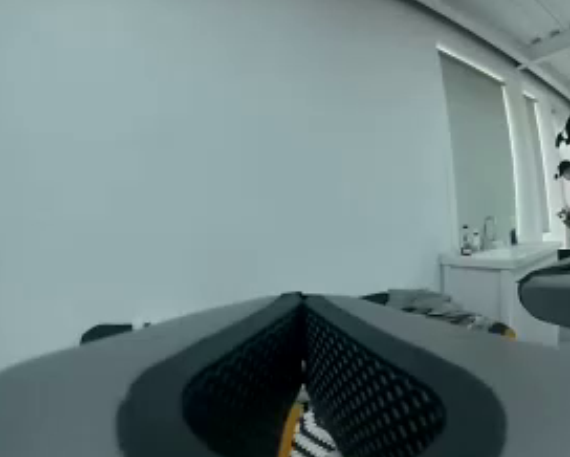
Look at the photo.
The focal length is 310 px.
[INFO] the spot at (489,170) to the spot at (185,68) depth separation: 1.4 m
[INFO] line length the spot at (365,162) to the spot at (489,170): 1.8 m
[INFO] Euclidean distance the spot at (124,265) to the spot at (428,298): 1.5 m
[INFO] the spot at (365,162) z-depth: 1.7 m
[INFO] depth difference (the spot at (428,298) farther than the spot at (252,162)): 0.3 m
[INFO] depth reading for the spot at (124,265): 1.2 m
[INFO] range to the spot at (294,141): 1.5 m
